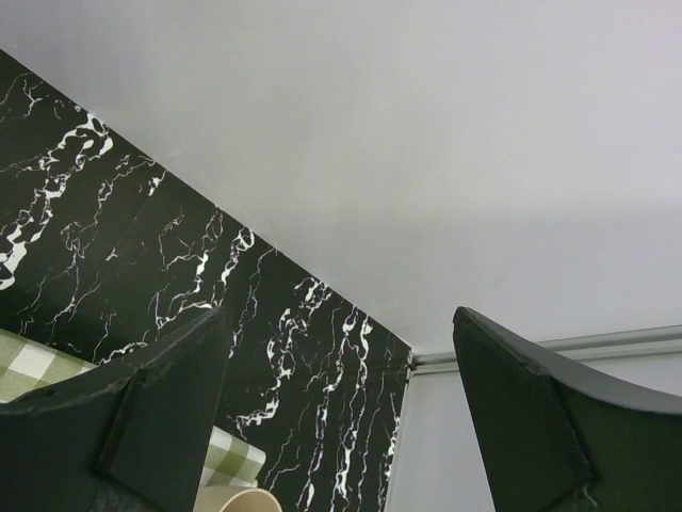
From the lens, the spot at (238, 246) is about 22.2 in away.
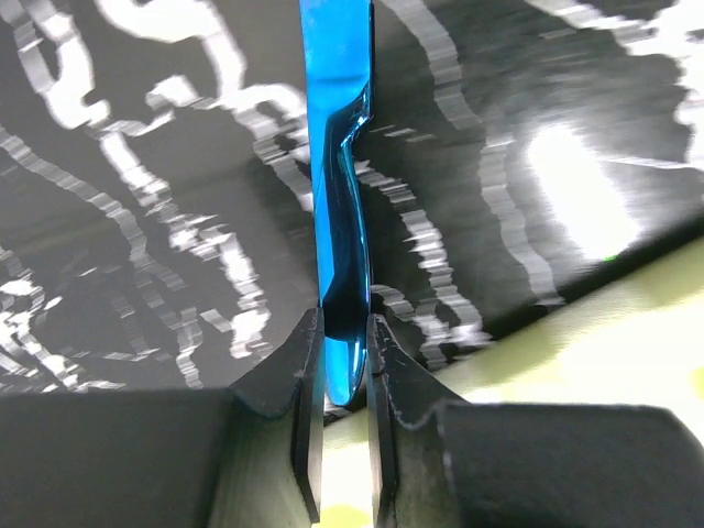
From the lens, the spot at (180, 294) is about 6.5 in away.
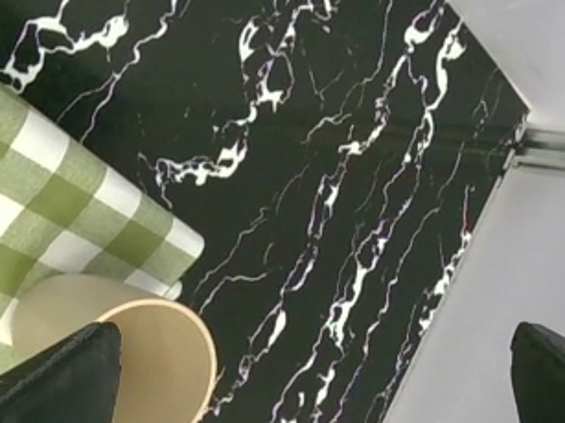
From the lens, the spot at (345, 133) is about 20.5 in away.
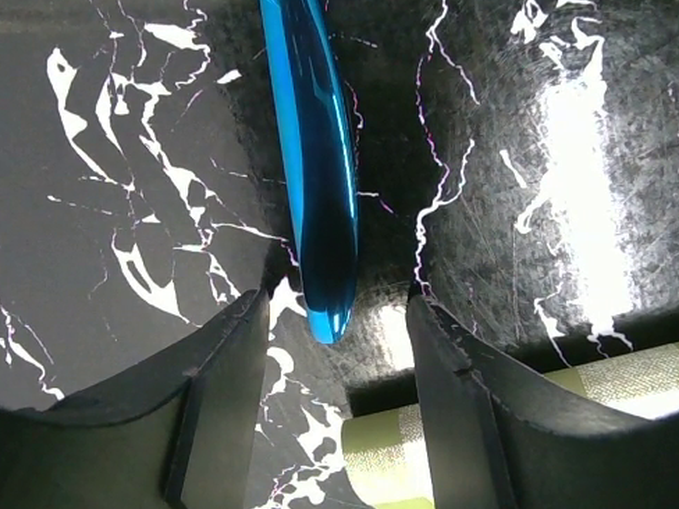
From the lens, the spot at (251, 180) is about 5.7 in away.
